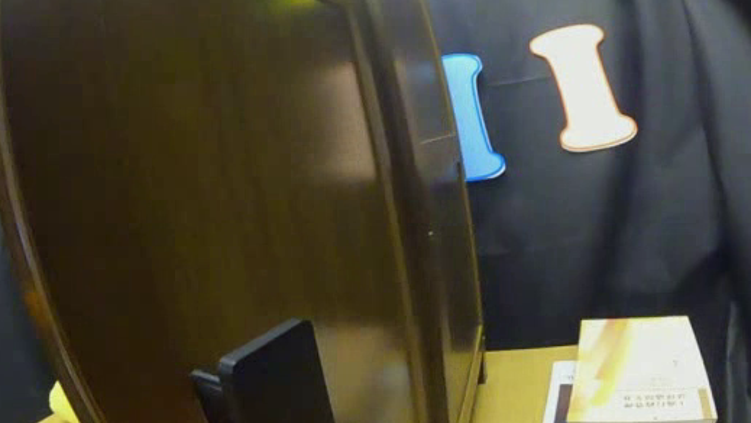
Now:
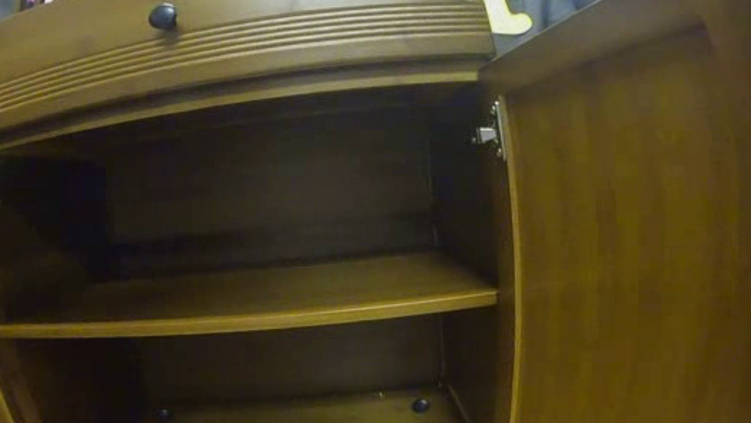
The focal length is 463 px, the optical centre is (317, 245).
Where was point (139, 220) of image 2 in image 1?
hidden
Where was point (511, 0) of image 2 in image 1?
out of view
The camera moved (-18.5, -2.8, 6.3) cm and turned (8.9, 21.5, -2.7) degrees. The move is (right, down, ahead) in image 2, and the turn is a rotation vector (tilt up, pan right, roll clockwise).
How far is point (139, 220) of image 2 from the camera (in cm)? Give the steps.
Same point in image 1: hidden, so can't triangulate
Depth by eye ≈ 68.2 cm
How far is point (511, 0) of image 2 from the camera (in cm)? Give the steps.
Same point in image 1: out of view, so can't triangulate
Depth by eye ≈ 100.2 cm
